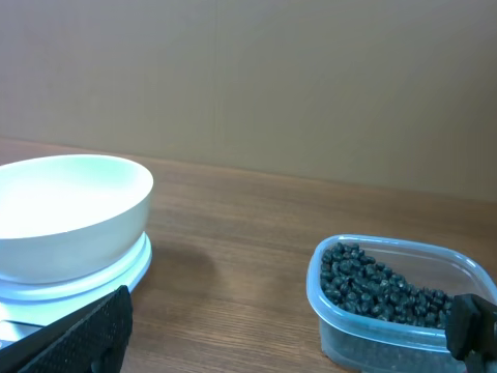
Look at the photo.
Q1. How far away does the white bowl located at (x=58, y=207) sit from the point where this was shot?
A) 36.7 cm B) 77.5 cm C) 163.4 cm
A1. A)

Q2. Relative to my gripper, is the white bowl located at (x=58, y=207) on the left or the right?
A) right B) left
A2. B)

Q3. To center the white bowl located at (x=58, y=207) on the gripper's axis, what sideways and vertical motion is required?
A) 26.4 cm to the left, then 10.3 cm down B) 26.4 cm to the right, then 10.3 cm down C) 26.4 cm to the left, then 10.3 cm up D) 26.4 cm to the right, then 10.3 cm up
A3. A)

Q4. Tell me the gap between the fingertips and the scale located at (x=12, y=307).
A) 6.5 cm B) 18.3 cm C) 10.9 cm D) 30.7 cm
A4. D)

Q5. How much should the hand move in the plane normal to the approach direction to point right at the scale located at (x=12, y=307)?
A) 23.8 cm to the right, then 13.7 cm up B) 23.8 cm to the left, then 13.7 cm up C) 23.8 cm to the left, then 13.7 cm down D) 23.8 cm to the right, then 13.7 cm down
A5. C)

